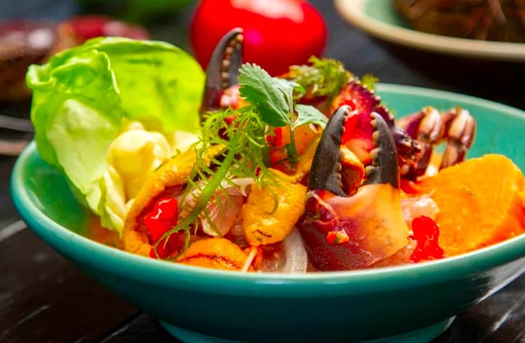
Determine the distance from the white onion slice near (295, 254) to the crab shell near (358, 212). [mm]
30 millimeters

Give me the longest visible dimension of the crab shell near (358, 212). [mm]
59 millimeters

Let's figure out how wide the crab shell near (358, 212) is. [mm]
34 millimeters

How much is the width of the white onion slice near (295, 254) (mm)?
8 millimeters

